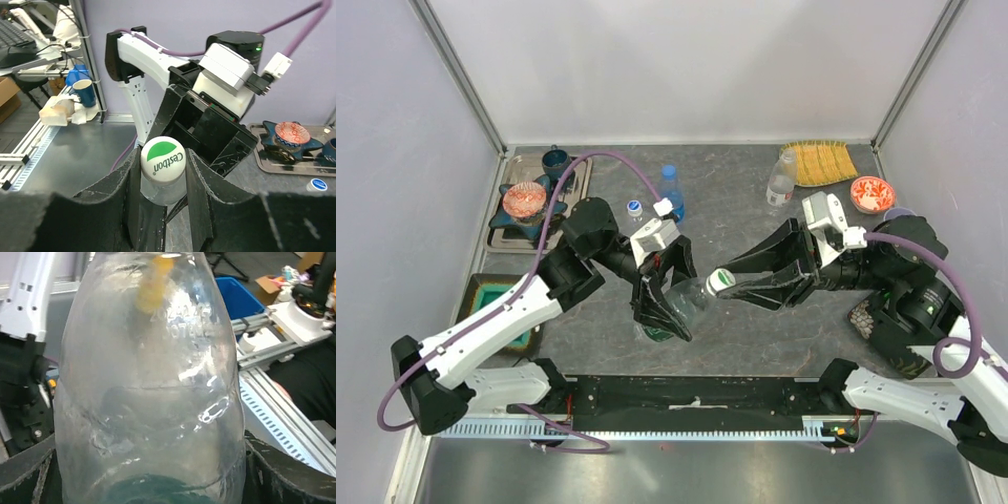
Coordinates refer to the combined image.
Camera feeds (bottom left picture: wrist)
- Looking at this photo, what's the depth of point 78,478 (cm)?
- I'd estimate 8.2 centimetres.
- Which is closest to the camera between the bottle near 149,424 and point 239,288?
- I'd say the bottle near 149,424.
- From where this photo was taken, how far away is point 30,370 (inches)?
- Maybe 17.3 inches.
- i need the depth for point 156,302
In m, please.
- Roughly 0.077 metres from the viewpoint.
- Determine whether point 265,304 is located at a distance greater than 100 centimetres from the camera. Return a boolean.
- True
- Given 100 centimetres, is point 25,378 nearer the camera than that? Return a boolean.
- True
